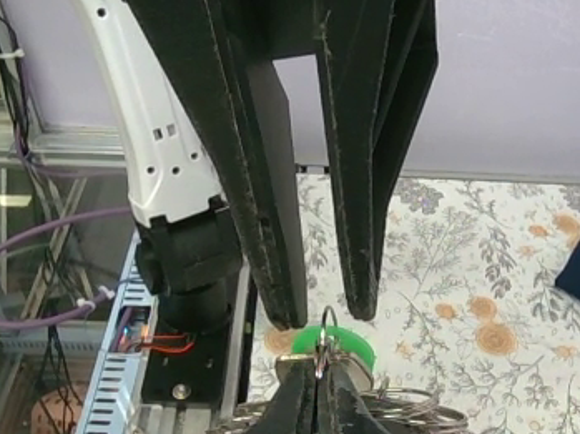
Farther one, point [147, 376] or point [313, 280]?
Point [313, 280].
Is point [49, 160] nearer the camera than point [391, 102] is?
No.
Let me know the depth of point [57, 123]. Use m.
0.857 metres.
